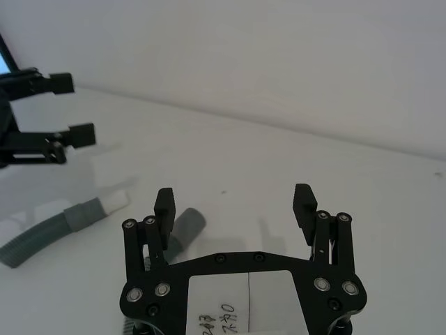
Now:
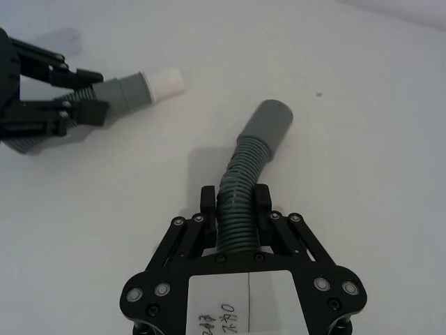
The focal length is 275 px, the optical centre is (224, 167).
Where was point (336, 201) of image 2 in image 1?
hidden
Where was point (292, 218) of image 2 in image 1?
on the gripper
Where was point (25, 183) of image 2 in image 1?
out of view
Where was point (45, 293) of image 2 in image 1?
out of view
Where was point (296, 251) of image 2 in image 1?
on the gripper
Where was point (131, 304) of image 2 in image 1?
on the gripper
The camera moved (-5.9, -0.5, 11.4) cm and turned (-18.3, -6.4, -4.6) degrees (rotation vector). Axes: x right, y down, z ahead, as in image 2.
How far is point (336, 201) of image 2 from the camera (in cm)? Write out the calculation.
In image 1: hidden, so can't triangulate
Estimated depth ≈ 15.9 cm
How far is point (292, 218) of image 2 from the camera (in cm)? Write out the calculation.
In image 1: it moves with the camera, so can't triangulate
Estimated depth ≈ 14.7 cm
